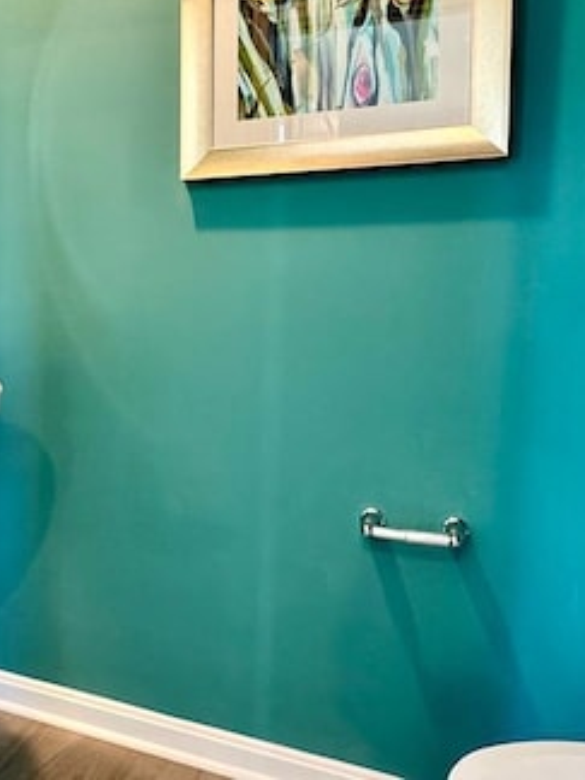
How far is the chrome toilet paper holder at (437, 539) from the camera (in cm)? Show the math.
Endpoints: (359, 522), (468, 534)
Real span ≈ 19.1 cm
Apparent span = √((468 - 359)² + (534 - 522)²) = 110 px
Focal length ≈ 690 px
Distance = focal length · real span / apparent span = 690 · 19.1 / 110 = 119.8 cm
